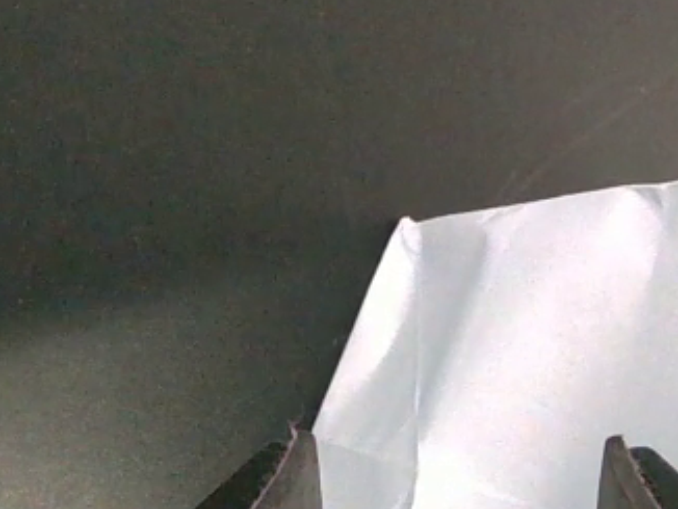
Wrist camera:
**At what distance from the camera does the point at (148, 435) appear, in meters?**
Looks like 0.174 m.

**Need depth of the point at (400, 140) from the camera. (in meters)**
Depth: 0.200 m.

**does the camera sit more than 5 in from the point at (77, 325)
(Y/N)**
Y

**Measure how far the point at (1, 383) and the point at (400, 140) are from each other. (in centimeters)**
Best guess: 10.0 cm.

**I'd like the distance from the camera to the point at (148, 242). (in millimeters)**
172 mm from the camera.

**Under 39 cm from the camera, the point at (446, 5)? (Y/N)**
Y

